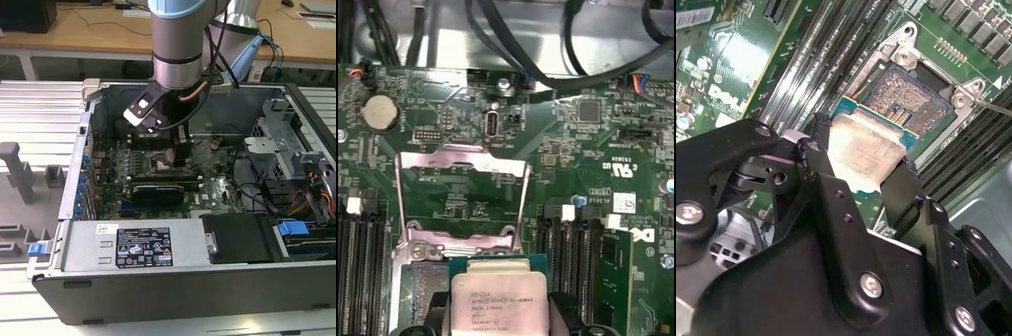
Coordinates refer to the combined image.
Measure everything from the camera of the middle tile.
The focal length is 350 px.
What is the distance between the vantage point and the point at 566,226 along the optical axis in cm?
19.9

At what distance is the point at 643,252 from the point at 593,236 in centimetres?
3.3

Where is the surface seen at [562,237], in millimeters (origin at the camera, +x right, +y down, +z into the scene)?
(32, 39, 199)

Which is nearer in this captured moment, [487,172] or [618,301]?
[618,301]

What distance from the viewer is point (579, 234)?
0.652ft

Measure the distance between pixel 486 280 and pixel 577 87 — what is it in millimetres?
119

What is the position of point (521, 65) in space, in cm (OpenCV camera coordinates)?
(0.8, -5.1, 17.7)

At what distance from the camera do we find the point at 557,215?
7.38 inches

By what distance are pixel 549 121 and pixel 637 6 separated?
3.99 inches

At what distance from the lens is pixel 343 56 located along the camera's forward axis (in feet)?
0.709

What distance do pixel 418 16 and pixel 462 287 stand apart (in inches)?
6.75

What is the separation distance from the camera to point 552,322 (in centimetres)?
14.3

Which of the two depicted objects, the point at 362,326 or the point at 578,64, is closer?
the point at 362,326

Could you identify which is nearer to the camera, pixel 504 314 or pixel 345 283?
pixel 504 314

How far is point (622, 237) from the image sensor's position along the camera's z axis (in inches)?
6.96

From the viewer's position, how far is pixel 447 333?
13.3 cm

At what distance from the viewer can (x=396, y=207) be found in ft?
0.647
